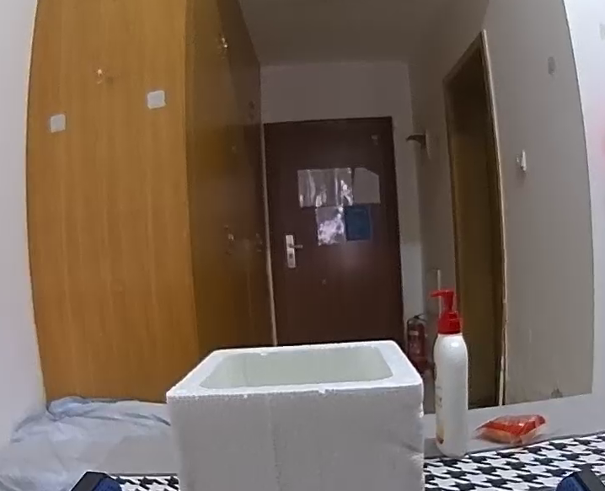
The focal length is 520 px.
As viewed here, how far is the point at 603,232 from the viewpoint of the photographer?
1.451 metres

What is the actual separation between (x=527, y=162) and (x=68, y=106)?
5.710 ft

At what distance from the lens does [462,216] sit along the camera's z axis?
117.31 inches

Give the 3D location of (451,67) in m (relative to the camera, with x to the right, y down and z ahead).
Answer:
(0.855, -1.078, 2.872)

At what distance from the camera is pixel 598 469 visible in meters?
0.458

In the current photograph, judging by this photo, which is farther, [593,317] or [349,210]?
[349,210]

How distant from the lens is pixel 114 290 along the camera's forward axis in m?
1.600

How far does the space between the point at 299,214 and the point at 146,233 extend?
2.569 meters

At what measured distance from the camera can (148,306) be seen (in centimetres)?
159.7

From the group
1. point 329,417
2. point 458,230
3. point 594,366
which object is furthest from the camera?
point 458,230

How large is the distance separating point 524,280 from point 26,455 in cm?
194.4

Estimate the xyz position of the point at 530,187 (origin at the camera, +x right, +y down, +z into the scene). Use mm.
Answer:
(907, -256, 1942)

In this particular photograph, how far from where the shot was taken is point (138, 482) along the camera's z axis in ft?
1.802

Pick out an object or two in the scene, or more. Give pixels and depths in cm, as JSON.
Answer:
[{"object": "white foam box", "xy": [301, 466], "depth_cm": 33.1}]

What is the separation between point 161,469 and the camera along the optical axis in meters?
0.584

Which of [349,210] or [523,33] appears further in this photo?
[349,210]

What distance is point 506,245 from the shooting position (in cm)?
224.0

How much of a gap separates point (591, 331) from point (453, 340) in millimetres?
1178
